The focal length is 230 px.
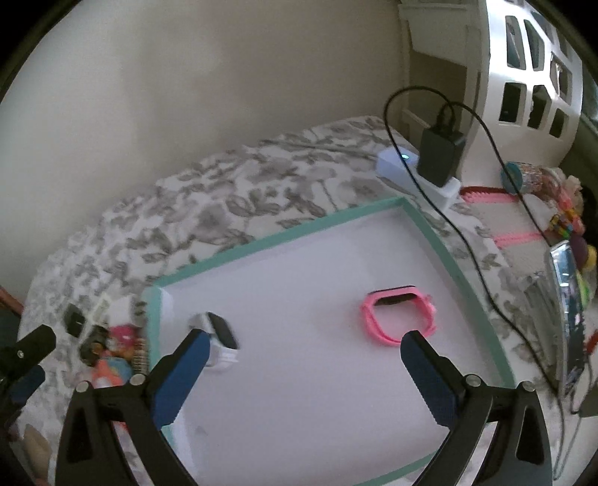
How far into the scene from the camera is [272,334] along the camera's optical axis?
19.6cm

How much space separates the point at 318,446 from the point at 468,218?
0.294 m

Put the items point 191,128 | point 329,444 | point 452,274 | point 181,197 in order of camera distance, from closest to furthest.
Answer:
point 329,444 < point 452,274 < point 181,197 < point 191,128

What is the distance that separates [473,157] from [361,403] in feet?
1.091

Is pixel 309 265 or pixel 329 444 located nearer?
pixel 329 444

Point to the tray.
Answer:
(261, 239)

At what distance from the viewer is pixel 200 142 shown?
0.413 m

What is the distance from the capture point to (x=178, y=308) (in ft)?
0.740

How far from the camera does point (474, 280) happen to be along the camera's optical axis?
0.615 feet

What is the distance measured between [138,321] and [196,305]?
0.092m

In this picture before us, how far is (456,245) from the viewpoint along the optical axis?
0.213 metres

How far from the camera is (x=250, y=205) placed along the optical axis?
293 mm

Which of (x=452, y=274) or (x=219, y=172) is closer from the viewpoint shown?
(x=452, y=274)

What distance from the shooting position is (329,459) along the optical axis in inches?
5.12

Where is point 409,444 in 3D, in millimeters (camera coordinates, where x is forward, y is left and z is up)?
(125, -84, -142)

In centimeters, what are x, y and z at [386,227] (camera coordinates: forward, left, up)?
(23.6, -9.1, 3.9)

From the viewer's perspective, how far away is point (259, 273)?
232mm

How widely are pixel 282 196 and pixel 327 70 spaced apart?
0.315 metres
